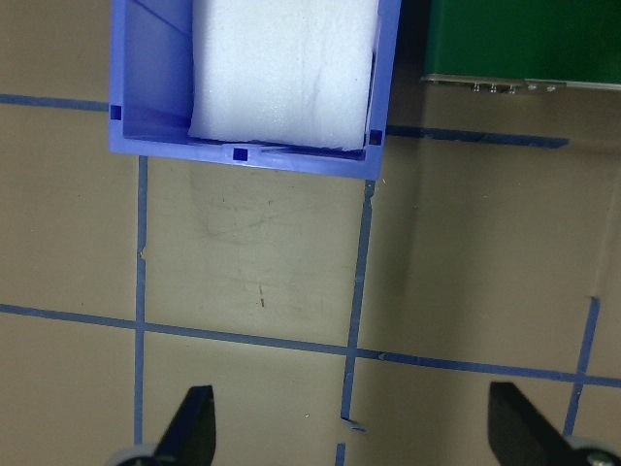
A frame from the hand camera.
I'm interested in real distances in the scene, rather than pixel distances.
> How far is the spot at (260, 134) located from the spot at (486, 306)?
28.7 cm
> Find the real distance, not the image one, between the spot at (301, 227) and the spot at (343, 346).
13.7 cm
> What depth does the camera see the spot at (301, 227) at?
46.5 cm
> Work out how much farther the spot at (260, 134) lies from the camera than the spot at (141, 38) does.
8.6 cm
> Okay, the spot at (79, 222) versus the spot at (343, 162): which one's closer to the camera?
The spot at (343, 162)
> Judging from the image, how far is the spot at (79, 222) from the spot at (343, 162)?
32.8 cm
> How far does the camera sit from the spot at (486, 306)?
46.3 cm
